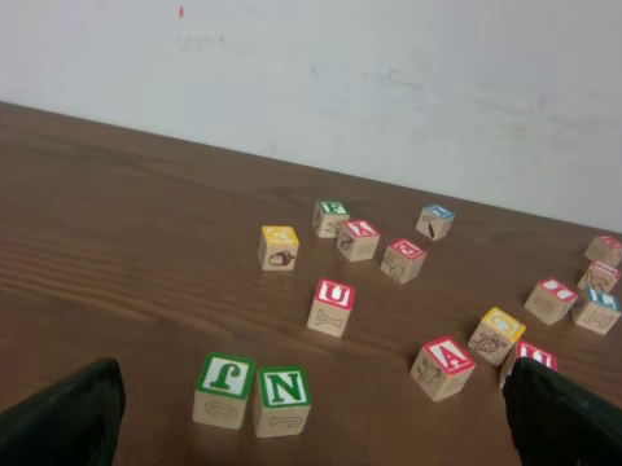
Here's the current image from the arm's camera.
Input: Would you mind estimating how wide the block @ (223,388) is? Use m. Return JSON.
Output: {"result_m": 0.030}
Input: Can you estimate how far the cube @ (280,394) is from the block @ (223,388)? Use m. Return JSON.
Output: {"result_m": 0.033}
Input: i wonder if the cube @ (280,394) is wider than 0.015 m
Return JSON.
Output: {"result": true}
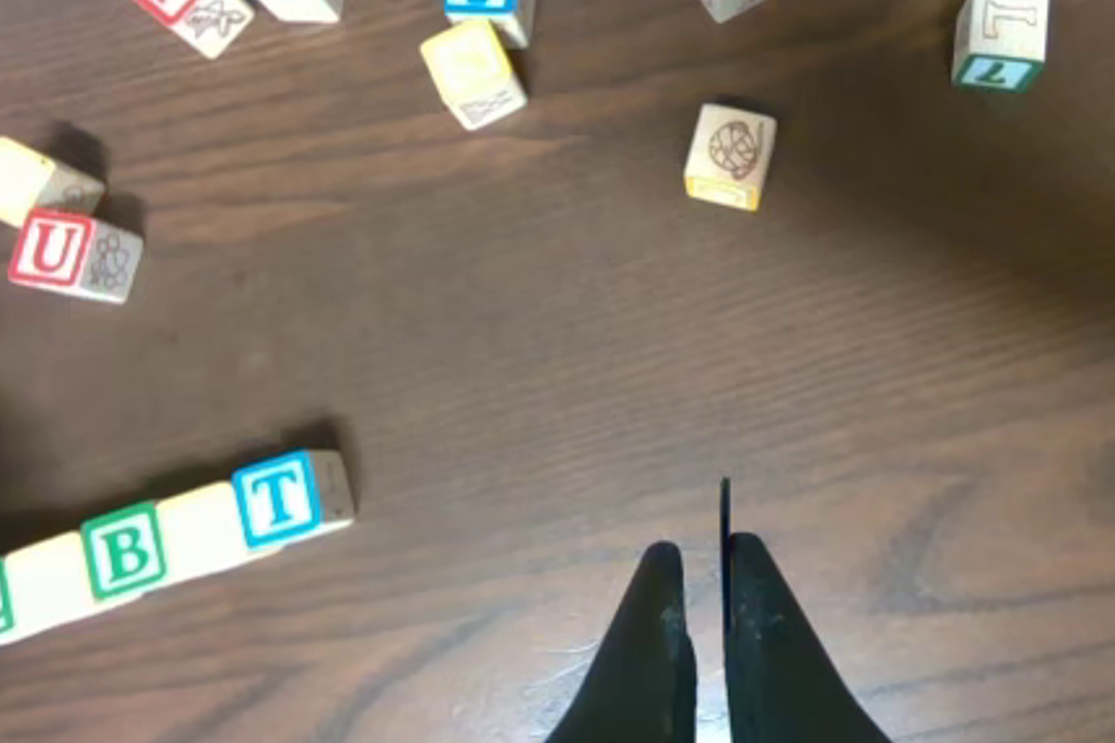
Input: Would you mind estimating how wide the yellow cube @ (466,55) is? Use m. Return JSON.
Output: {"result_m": 0.030}
